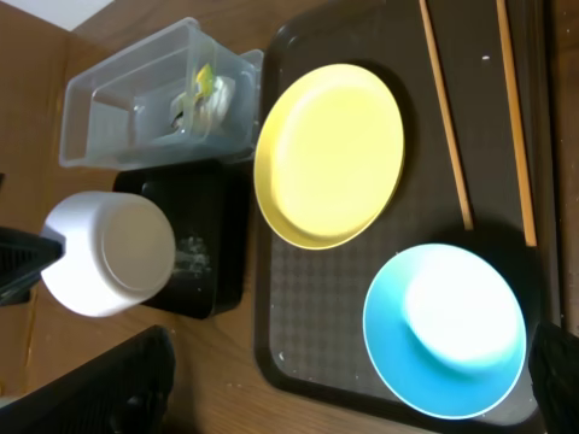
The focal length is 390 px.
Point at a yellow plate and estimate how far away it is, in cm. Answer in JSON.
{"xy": [329, 150], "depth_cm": 40.3}
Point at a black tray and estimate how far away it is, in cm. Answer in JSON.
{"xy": [364, 34], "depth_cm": 39.3}
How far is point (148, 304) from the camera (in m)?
0.56
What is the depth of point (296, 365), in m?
0.40
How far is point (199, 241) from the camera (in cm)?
51.1
